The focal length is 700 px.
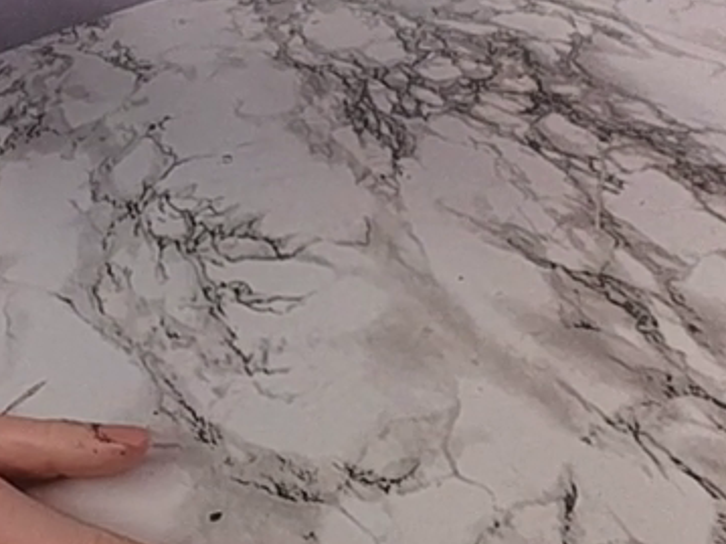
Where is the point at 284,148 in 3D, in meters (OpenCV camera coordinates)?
(-0.035, -0.056, 0.309)

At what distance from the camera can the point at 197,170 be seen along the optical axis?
30.1cm

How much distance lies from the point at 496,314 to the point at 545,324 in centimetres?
1.6

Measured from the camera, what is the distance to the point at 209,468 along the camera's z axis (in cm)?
17.8

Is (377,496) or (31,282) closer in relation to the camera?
(377,496)

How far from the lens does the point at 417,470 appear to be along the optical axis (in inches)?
6.86

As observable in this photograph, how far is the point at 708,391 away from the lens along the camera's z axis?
0.186 m

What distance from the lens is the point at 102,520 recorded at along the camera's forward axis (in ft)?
0.543

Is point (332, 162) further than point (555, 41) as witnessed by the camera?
No

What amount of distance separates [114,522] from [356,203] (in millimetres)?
153

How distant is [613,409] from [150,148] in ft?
0.796

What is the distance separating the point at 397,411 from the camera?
0.190m

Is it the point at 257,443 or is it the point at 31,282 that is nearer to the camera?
the point at 257,443

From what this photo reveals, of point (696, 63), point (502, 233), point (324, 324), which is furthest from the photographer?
point (696, 63)

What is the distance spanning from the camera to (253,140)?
319 mm

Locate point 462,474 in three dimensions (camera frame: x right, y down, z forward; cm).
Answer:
(2.6, 5.1, 17.2)

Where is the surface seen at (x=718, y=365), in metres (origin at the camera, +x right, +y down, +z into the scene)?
(0.109, 0.027, 0.193)

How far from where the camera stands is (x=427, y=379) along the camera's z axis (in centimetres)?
19.8

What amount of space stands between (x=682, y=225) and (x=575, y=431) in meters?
0.110

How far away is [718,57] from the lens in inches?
14.59

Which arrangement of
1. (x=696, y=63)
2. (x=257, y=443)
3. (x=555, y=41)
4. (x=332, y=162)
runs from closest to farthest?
(x=257, y=443) < (x=332, y=162) < (x=696, y=63) < (x=555, y=41)

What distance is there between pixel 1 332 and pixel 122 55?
271 millimetres

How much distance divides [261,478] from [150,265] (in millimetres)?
108
